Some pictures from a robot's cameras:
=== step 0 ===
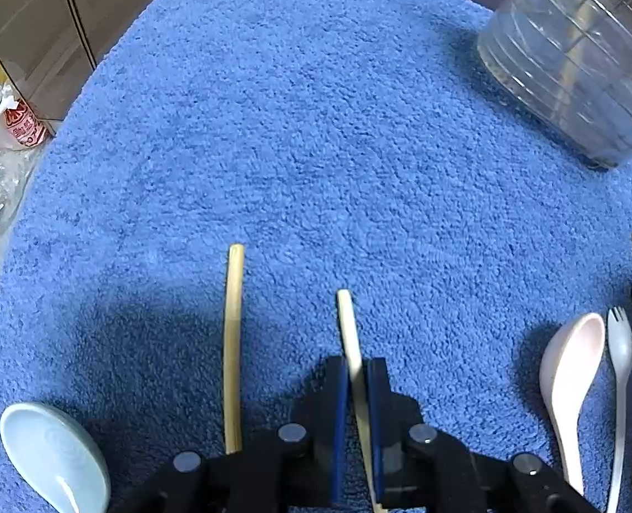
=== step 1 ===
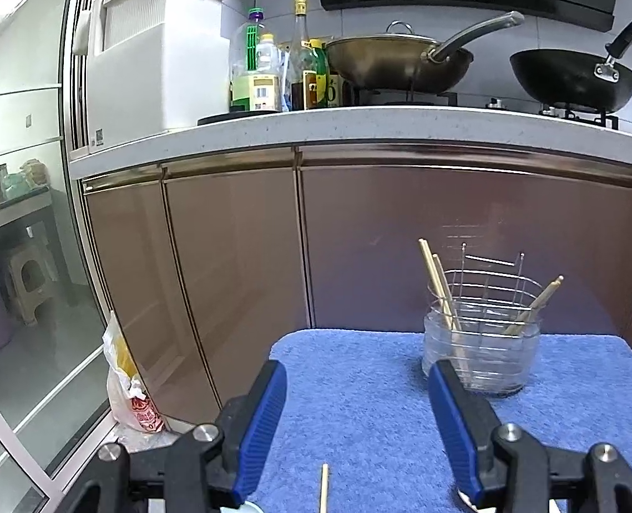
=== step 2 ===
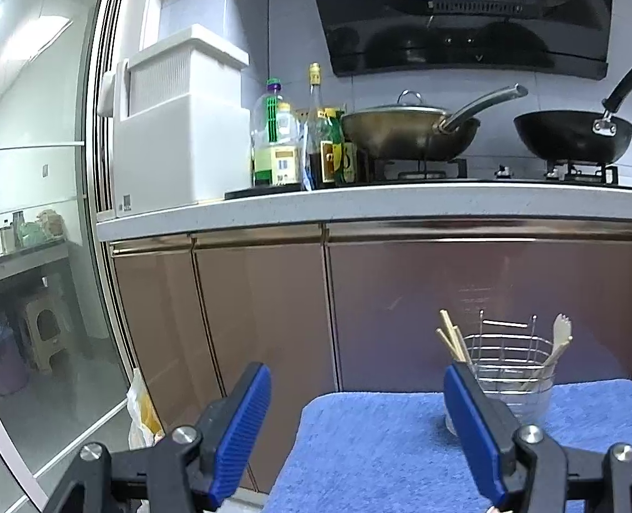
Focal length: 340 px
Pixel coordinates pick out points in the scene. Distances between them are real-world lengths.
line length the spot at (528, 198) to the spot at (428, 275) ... 0.188 meters
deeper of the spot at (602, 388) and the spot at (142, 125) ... The spot at (142, 125)
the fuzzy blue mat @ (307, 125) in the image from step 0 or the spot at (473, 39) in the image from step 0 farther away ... The spot at (473, 39) in the image from step 0
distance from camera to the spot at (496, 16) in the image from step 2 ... 0.666 meters
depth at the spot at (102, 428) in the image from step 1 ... 0.835 meters
